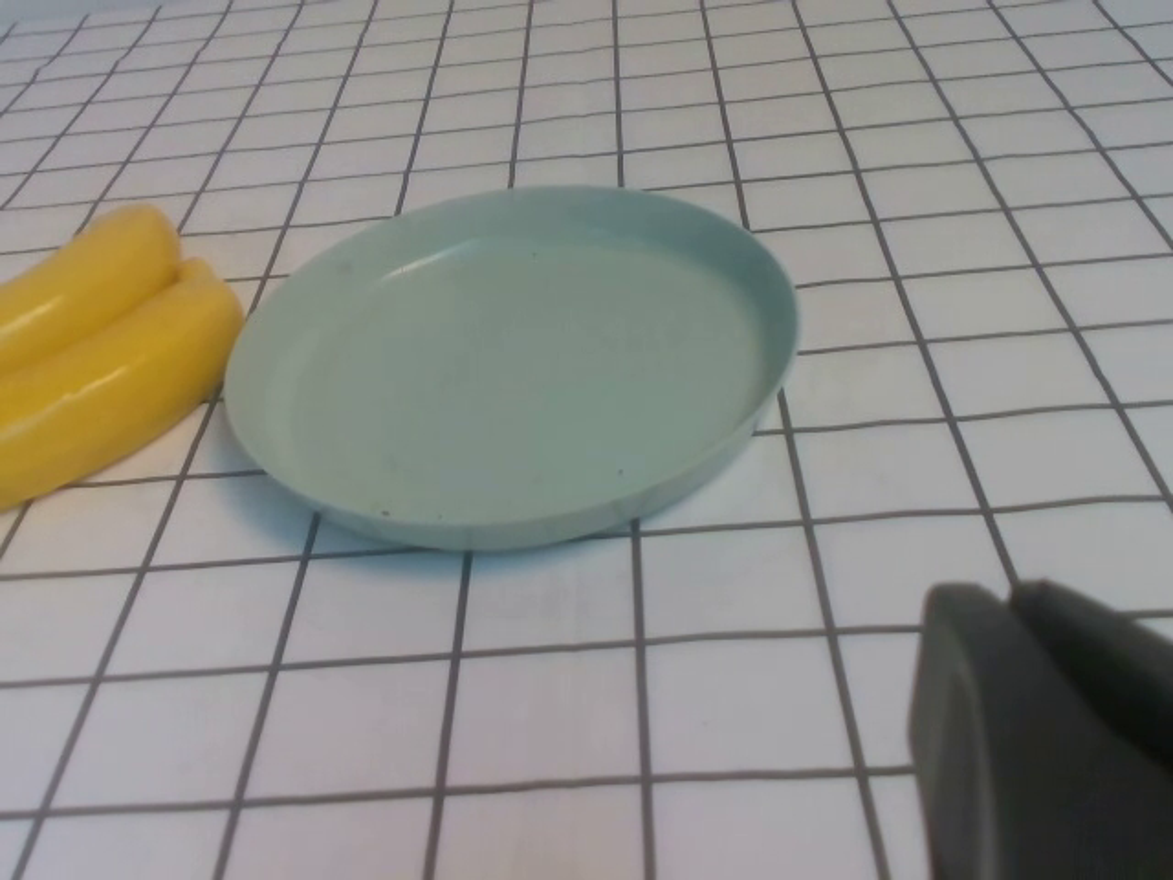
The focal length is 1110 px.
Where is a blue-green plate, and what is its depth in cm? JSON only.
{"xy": [514, 358], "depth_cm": 38.9}
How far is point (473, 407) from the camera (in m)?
0.37
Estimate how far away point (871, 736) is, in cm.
26.2
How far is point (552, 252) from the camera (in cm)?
44.0
